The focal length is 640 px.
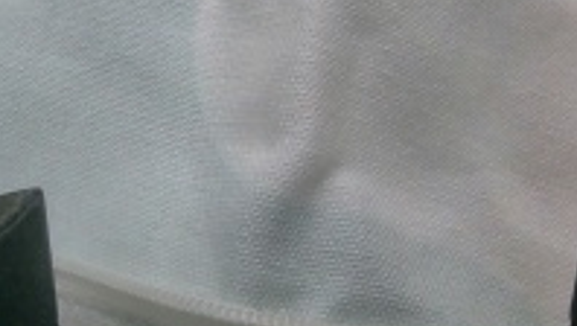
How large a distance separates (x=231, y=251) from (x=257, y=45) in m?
0.040

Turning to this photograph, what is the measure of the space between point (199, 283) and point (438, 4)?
0.221 feet

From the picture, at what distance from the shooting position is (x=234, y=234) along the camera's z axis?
11.1 cm

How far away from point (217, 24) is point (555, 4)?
0.223 feet

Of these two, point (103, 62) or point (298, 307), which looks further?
point (103, 62)

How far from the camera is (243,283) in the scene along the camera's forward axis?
0.107 metres

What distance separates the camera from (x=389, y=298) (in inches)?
4.20

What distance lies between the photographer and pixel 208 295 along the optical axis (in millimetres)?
107

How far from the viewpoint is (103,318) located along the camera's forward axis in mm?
112

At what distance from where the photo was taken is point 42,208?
0.092 m

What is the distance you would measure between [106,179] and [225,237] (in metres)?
0.031

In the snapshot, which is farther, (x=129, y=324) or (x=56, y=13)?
(x=56, y=13)

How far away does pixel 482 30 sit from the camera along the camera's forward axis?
0.405 ft

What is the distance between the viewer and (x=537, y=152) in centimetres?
12.9

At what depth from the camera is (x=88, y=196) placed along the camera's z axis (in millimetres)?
126

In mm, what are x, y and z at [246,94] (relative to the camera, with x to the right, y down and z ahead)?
(-8, -13, 120)

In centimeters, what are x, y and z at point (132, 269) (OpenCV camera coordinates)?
(-2.9, 2.0, 11.6)

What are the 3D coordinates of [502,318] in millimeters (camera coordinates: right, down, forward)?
(39, 29, 115)

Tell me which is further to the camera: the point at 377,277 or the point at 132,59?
the point at 132,59

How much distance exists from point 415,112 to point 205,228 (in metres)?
0.044

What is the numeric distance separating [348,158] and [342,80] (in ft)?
0.047
